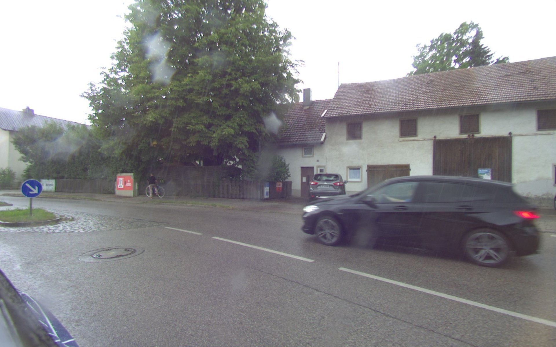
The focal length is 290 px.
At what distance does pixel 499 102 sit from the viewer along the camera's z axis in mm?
14588

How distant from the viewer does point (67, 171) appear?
76.8ft

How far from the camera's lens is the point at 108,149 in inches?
698

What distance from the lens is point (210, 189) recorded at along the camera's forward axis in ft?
56.8

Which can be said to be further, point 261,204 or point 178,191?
point 178,191

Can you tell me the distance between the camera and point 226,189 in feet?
55.0

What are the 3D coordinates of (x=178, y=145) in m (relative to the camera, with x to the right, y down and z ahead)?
(-5.12, -1.44, 15.52)

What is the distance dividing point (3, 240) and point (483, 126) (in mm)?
20073

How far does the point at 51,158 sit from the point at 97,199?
9446 millimetres

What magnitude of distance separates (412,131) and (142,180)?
17828 millimetres

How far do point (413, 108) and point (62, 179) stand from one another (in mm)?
28573

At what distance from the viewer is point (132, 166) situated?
66.2 feet

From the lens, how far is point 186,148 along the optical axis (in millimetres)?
16081

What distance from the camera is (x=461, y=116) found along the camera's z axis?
634 inches

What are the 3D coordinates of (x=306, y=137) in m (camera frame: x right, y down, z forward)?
(2.22, -2.31, 19.57)

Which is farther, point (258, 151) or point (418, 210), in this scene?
point (258, 151)

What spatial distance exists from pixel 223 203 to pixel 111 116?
740 cm

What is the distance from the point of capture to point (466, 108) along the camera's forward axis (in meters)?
15.9

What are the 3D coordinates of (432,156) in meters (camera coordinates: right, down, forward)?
(9.07, -0.90, 16.50)

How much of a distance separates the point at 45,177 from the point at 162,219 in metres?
21.1
